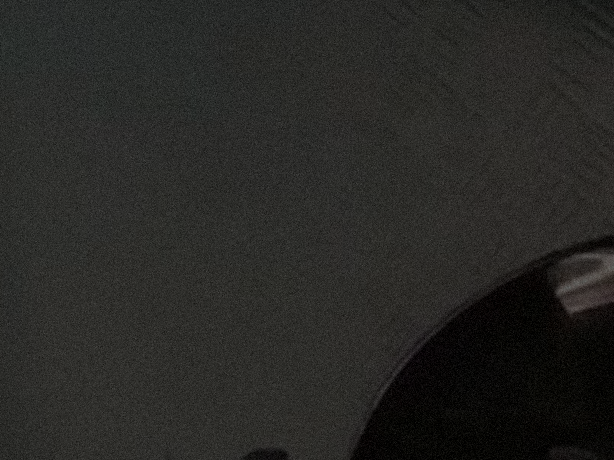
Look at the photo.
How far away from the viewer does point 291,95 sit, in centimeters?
~14.7 centimeters
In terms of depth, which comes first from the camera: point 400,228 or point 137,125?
point 400,228
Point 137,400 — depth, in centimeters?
~15.9 centimeters
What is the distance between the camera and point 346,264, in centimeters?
~14.3 centimeters
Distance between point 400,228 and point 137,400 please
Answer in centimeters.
~5.4 centimeters
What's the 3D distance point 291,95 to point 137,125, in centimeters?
~2.9 centimeters
